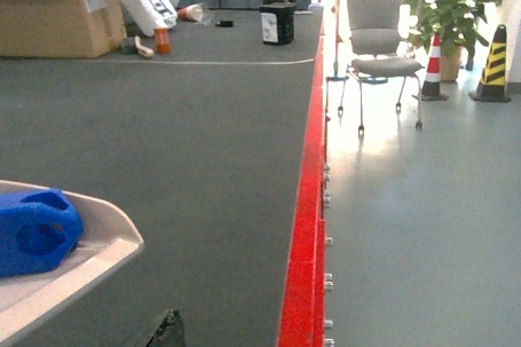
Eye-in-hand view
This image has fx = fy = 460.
How far left/right must the TCP travel to sit in line with the tray located at (44, 277) in centimeters?
18.8 centimetres left
Advance the TCP 7 centimetres along its approach direction: would it remain short of the tray located at (44, 277)?
yes
